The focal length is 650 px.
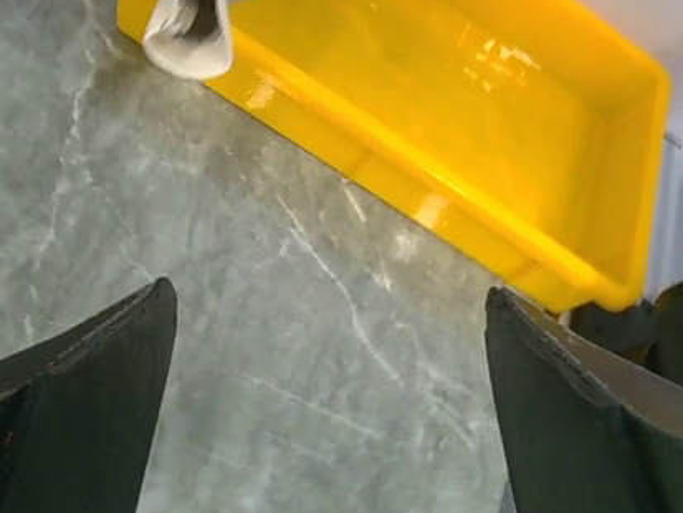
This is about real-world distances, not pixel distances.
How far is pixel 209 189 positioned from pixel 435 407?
0.18 metres

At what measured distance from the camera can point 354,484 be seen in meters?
0.34

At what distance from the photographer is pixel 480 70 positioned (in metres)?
0.51

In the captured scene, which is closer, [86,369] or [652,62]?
[86,369]

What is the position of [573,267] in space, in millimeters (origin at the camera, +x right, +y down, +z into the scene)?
(137, 6, 380)

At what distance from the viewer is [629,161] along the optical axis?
47.4cm

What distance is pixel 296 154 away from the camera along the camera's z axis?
408 mm

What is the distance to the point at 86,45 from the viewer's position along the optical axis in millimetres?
380

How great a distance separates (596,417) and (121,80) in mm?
362

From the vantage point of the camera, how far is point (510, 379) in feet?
0.41

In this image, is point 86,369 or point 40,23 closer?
point 86,369

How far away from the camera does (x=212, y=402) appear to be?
32.7 centimetres

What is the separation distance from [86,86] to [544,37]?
35.7 centimetres

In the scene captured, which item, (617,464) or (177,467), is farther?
(177,467)

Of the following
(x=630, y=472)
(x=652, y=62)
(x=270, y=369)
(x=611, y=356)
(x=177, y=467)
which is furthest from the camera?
(x=652, y=62)

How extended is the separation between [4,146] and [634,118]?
1.457 feet

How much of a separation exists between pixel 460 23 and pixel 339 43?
0.404 ft

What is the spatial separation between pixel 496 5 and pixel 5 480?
51.8cm

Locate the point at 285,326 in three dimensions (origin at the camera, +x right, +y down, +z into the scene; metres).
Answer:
(-0.031, 0.038, 0.358)

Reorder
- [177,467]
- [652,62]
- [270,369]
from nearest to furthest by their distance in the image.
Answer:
1. [177,467]
2. [270,369]
3. [652,62]

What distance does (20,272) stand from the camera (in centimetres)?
31.5

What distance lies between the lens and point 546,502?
0.341 ft

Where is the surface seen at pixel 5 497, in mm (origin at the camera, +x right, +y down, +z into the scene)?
(-41, 29, 81)
